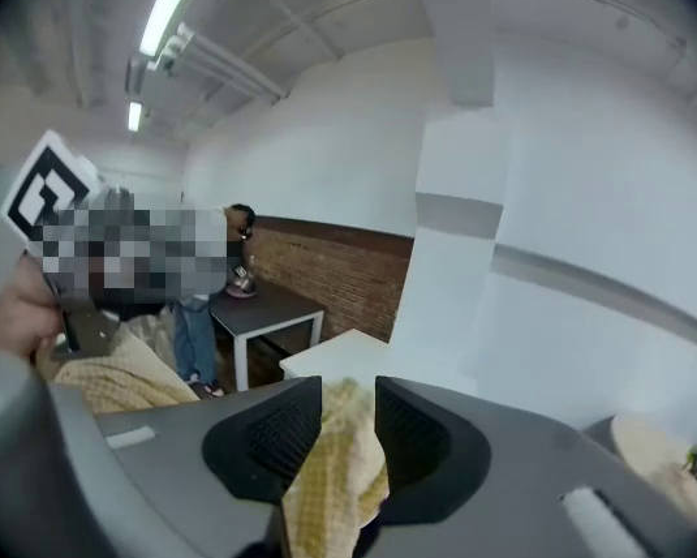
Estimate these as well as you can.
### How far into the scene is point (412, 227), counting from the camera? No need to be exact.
116 centimetres or so.

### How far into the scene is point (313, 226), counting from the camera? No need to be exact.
167 centimetres or so.

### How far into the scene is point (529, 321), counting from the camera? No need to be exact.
86 centimetres or so.

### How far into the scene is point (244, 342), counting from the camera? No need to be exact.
105 centimetres or so.

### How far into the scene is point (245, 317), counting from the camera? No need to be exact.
121 centimetres or so.

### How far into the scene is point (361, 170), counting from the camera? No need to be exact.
130 centimetres or so.

